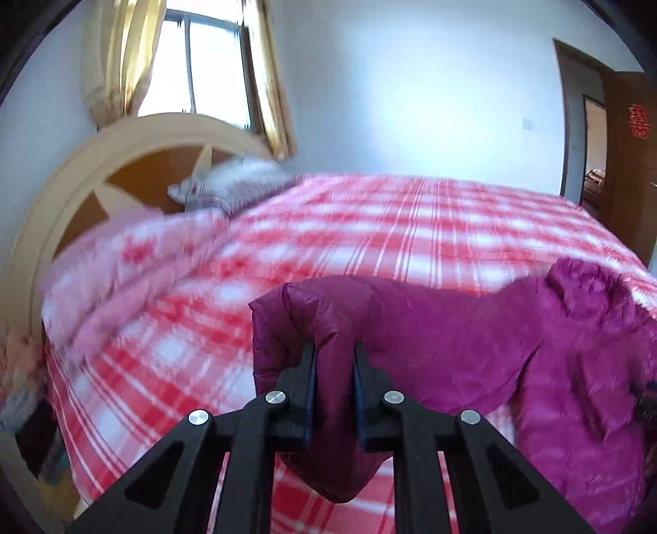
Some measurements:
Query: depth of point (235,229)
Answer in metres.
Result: 0.742 metres
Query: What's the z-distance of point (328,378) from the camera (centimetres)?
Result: 9.5 centimetres
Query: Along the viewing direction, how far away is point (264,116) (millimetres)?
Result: 1433 millimetres
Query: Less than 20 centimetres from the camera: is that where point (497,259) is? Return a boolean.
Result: false
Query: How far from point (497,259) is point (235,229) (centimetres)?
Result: 72.8 centimetres
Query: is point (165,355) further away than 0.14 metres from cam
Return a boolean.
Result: true
